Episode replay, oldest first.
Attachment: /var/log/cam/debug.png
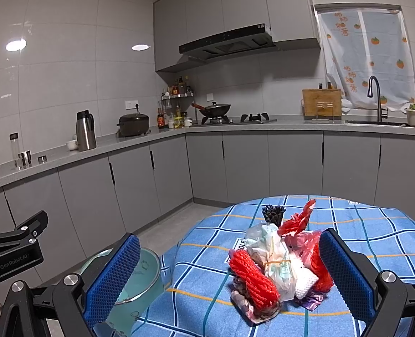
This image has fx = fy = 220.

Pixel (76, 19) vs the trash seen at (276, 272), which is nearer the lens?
the trash seen at (276, 272)

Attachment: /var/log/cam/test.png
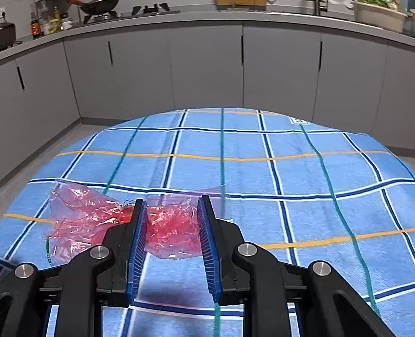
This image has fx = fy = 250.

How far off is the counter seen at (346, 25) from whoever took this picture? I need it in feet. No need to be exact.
3 feet

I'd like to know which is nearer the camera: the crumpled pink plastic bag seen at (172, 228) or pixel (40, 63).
the crumpled pink plastic bag seen at (172, 228)

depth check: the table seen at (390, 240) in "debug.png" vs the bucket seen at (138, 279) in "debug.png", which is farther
the bucket

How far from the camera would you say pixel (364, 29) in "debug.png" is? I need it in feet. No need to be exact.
5 feet

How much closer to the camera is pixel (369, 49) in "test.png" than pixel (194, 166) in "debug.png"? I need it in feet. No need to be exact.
4 feet

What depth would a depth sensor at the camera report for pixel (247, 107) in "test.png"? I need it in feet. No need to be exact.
5 feet

